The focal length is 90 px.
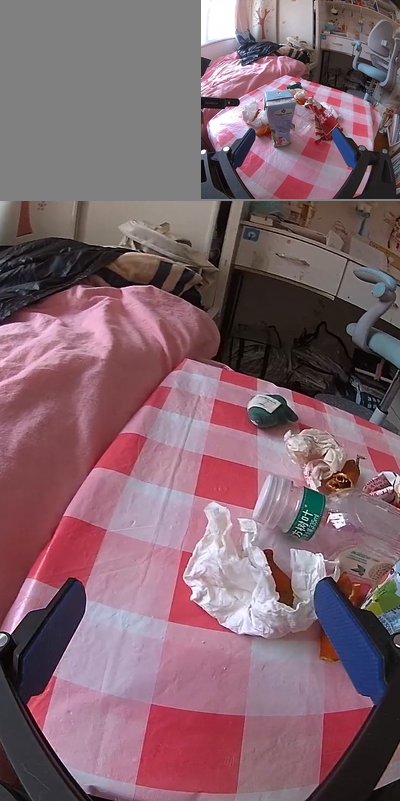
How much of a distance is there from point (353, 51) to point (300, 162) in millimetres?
1160

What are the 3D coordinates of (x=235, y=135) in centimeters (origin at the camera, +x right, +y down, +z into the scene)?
(-17.3, 9.6, 19.4)

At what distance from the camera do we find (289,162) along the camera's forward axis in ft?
0.528

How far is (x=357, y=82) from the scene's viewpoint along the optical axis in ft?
4.027

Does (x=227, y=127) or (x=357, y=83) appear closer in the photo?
(x=227, y=127)

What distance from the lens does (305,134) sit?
22.8 cm

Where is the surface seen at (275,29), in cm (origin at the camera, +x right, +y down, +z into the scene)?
(-34.4, -104.5, 108.4)

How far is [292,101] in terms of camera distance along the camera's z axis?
0.452 ft

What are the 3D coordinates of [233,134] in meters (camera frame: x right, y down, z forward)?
(-0.179, 0.095, 0.195)

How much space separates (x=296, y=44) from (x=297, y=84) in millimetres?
775

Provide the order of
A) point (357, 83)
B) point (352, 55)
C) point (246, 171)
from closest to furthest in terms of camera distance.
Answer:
point (246, 171) → point (352, 55) → point (357, 83)

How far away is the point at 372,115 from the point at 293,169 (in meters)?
0.391

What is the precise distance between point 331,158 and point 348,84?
1.325m

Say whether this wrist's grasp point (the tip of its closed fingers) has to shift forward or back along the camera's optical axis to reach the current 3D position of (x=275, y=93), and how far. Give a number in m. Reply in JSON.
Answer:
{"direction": "forward", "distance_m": 0.024}

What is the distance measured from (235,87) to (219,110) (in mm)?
132

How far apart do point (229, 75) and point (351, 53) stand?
3.880 ft

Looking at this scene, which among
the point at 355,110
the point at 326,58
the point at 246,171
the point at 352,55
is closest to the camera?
the point at 246,171

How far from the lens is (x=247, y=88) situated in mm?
385

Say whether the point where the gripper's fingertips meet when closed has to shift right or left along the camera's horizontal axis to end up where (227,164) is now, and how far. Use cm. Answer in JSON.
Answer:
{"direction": "left", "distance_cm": 4.3}

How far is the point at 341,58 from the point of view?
1.399 metres

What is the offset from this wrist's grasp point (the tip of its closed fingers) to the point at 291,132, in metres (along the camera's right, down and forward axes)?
(-0.013, 0.044, 0.100)

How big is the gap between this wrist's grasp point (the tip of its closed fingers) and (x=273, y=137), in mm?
73

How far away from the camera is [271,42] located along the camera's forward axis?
0.902 m

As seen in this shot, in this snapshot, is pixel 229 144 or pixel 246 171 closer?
pixel 246 171

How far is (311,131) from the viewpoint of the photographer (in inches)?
9.33

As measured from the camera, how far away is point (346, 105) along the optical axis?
0.336 metres
